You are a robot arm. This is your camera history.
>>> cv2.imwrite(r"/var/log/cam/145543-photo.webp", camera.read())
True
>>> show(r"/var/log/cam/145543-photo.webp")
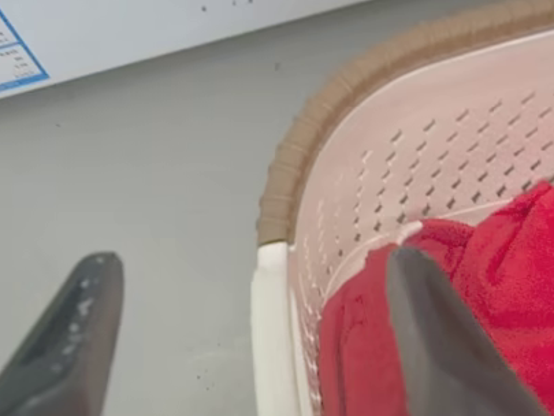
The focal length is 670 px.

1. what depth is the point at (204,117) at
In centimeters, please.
39.9 centimetres
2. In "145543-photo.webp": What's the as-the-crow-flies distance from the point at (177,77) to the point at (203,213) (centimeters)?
8.8 centimetres
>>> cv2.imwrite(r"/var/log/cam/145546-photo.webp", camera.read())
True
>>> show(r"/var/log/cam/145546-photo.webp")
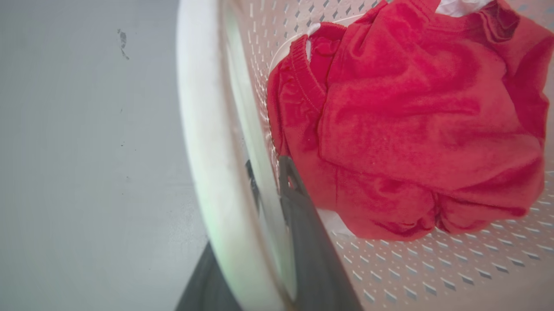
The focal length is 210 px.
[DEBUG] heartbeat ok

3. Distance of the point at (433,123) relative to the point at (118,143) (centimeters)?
41.0 centimetres
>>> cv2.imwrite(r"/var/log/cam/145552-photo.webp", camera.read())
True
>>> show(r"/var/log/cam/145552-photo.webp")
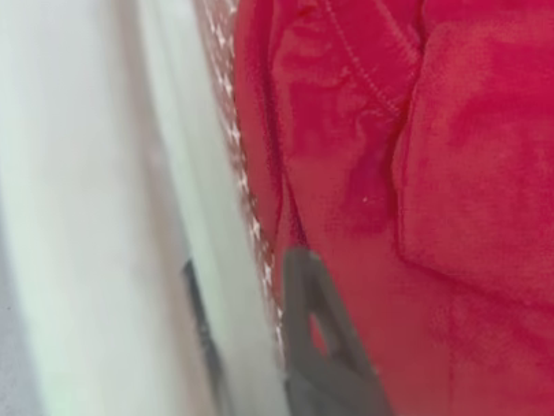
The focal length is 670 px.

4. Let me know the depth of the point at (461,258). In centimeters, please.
21.2 centimetres
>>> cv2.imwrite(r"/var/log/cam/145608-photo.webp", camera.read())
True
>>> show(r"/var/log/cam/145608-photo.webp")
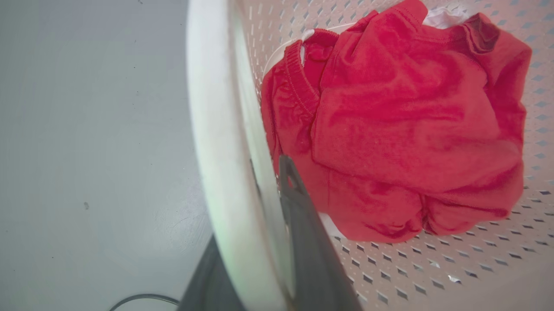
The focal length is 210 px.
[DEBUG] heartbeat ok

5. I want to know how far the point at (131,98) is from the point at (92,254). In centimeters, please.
29.8 centimetres
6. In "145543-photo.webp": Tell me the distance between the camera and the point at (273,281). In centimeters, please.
20.4 centimetres
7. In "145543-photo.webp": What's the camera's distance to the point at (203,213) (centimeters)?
38.3 centimetres
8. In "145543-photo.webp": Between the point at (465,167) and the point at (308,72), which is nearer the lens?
The point at (465,167)
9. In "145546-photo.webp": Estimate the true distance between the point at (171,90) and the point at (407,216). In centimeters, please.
33.1 centimetres
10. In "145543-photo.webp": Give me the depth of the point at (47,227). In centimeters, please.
38.9 centimetres
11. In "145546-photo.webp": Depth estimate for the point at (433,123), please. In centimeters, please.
19.3 centimetres
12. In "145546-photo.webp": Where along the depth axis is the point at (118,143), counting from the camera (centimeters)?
32.3 centimetres
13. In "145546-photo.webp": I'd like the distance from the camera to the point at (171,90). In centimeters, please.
30.7 centimetres
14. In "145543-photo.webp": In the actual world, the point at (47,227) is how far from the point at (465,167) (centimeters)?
23.6 centimetres
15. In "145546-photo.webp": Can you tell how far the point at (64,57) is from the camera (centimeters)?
32.1 centimetres
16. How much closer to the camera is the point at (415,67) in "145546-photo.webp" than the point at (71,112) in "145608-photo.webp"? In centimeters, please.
21.8 centimetres
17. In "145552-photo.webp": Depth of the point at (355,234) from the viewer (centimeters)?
23.0 centimetres
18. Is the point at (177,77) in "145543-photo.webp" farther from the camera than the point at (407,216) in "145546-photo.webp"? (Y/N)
Y
